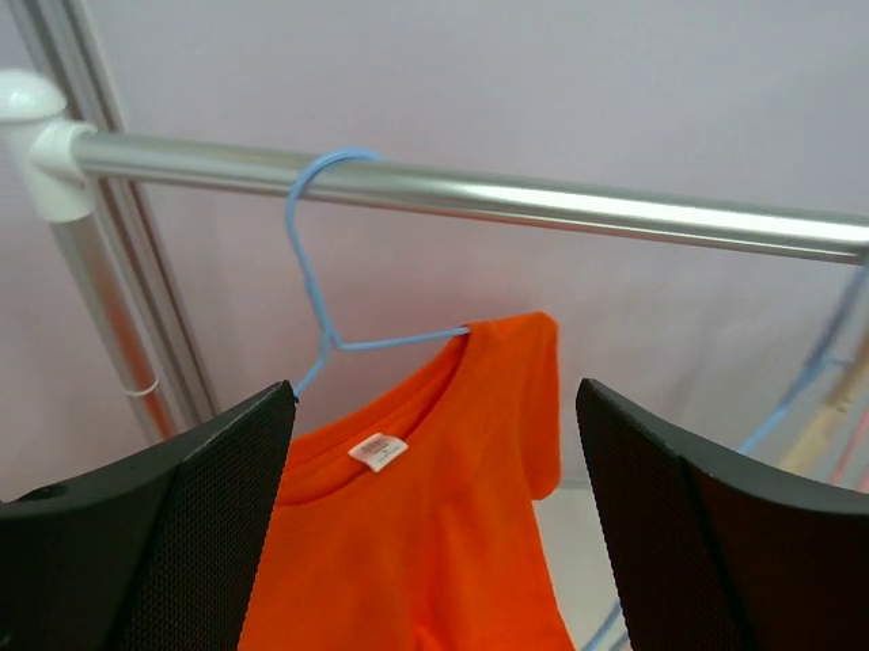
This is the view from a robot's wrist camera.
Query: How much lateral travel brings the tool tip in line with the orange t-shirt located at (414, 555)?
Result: Maybe 1.9 centimeters to the left.
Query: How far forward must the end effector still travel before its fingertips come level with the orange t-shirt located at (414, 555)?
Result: Around 5.7 centimeters to go.
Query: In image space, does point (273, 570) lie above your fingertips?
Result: No.
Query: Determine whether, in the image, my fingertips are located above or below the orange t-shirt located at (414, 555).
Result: The fingertips appear above the orange t-shirt located at (414, 555) in the image.
